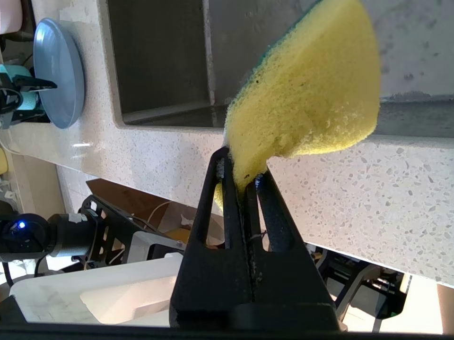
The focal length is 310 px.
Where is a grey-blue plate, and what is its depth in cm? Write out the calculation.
Pixel: (58, 66)
Edge pixels: (47, 18), (70, 125)
Size in pixels = √((70 - 47)² + (125 - 18)²) = 109 px
Physical size ≈ 19.2 cm
Distance = focal length · physical size / size in pixels = 310 · 19.2 / 109 = 54.6 cm
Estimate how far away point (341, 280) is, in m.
0.861
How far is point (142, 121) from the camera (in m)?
0.526
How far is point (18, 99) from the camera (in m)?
0.588
